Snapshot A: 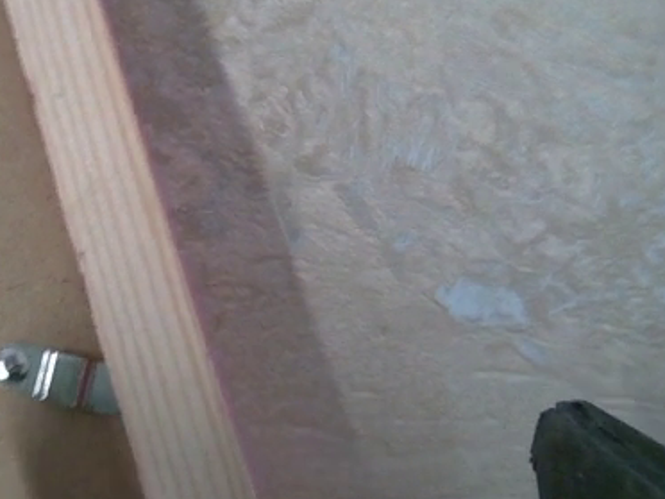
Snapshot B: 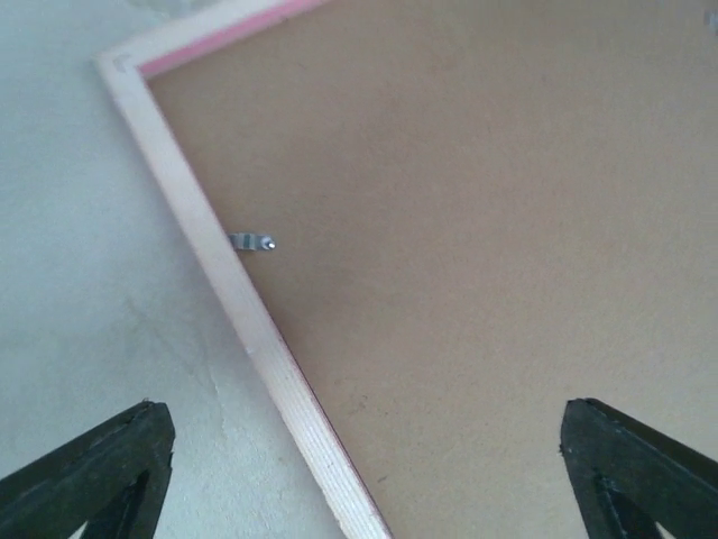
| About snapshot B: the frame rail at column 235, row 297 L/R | left |
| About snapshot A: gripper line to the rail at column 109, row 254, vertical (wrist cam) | up: 14 millimetres |
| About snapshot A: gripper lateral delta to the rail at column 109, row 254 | left: 21 millimetres |
